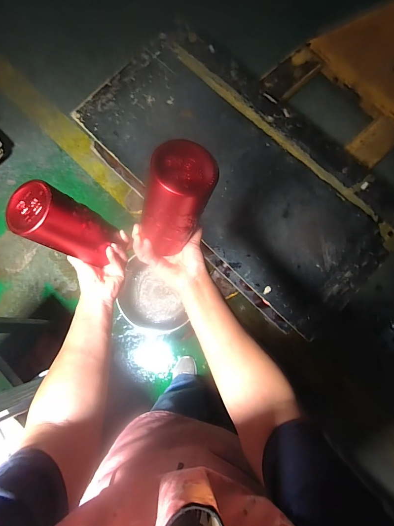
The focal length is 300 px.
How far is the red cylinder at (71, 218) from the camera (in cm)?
48.8
